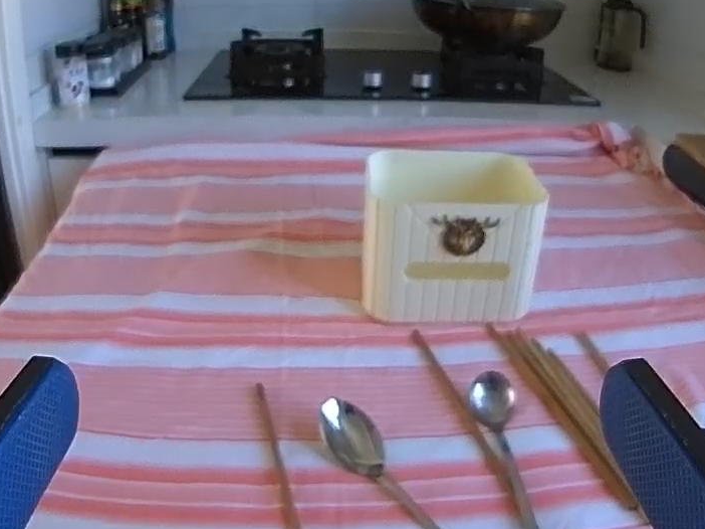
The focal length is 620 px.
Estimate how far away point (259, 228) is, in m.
0.724
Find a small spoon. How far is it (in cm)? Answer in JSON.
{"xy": [490, 398], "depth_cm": 44.6}
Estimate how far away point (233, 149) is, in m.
0.924
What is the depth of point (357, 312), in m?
0.577
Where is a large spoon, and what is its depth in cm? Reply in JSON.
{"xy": [350, 434], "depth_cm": 40.8}
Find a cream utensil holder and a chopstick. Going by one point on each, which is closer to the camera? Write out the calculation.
Cream utensil holder: pixel (451, 221), depth ≈ 51.9 cm
Chopstick: pixel (289, 507), depth ≈ 36.6 cm
Depths: 36.6 < 51.9
Answer: chopstick
